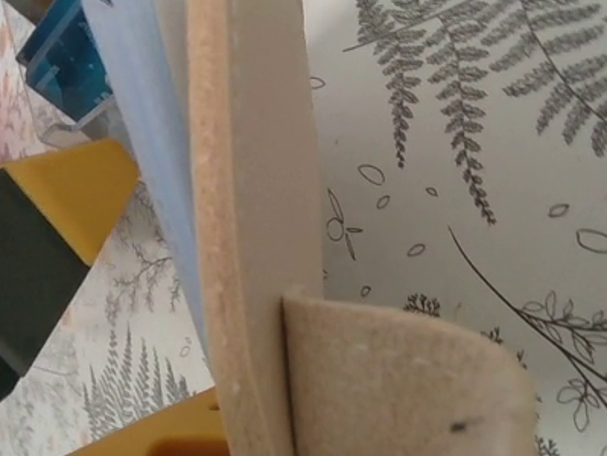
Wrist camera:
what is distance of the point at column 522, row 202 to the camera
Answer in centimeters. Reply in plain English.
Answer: The point at column 522, row 202 is at a depth of 12.1 centimeters.
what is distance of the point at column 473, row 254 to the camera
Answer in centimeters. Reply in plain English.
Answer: The point at column 473, row 254 is at a depth of 13.1 centimeters.
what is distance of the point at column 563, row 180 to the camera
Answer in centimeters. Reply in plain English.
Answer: The point at column 563, row 180 is at a depth of 11.4 centimeters.
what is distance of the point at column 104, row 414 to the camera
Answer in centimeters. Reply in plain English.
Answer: The point at column 104, row 414 is at a depth of 32.9 centimeters.
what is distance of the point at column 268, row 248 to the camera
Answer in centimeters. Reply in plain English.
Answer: The point at column 268, row 248 is at a depth of 6.2 centimeters.
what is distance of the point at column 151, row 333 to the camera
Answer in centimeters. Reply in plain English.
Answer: The point at column 151, row 333 is at a depth of 27.2 centimeters.
